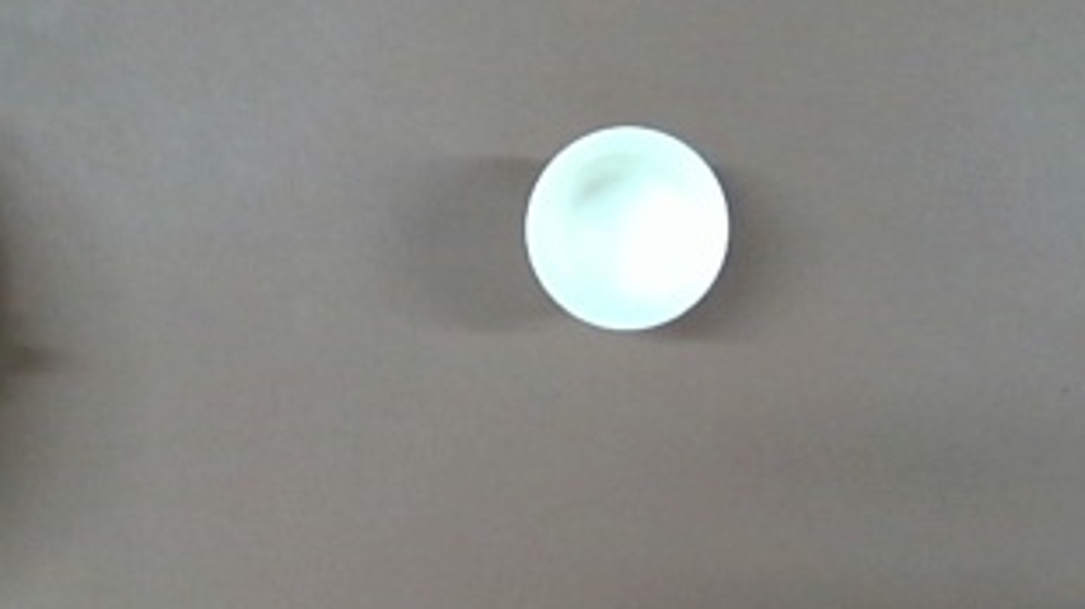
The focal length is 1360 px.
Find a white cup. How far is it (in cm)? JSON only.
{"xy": [624, 215], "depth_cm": 53.9}
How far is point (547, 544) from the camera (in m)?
0.62
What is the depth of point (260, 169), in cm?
60.3
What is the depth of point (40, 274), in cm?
61.1
